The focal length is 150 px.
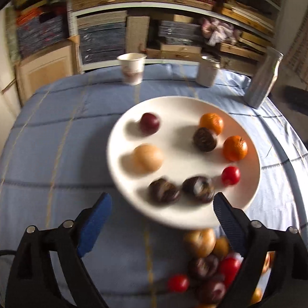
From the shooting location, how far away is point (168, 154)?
238 millimetres

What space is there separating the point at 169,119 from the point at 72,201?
0.752 ft

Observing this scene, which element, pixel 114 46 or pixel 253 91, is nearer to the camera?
pixel 253 91

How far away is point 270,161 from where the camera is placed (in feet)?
0.822

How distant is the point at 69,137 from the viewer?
26.1cm

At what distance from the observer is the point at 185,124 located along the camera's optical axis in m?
0.282

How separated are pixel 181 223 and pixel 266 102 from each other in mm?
513

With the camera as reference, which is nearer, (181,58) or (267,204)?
(267,204)

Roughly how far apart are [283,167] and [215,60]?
358mm

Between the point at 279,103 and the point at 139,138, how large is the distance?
1672mm

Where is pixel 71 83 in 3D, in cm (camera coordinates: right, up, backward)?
(-28.2, 23.8, -39.3)

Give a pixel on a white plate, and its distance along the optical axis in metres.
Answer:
(140,208), 0.158 metres

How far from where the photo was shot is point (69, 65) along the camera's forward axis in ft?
2.746

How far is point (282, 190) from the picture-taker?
20.9 centimetres

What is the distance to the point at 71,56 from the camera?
79.9 cm

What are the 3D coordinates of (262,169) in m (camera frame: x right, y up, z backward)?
(0.221, -0.032, -0.237)

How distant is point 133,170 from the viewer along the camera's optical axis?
8.37 inches

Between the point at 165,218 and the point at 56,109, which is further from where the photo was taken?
the point at 56,109

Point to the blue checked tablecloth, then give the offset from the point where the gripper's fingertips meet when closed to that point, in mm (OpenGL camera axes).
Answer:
[45, 141], offset (-242, 63, -121)
